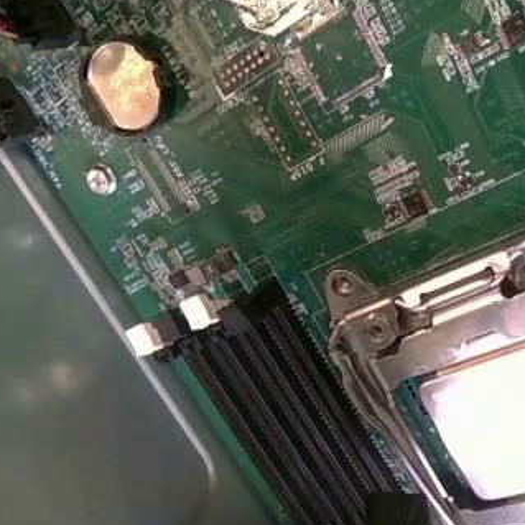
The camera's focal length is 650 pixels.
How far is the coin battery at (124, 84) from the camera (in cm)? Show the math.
Actual size ≈ 2.1 cm
Edge pixels: (119, 39), (131, 134)
Size in pixels = sqrt((131 - 119)^2 + (134 - 39)^2) = 96 px
Depth = focal length * actual size / size in pixels = 650 * 2.1 / 96 = 14.2 cm
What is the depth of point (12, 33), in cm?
13.7
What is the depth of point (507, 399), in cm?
15.1
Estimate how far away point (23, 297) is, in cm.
16.1
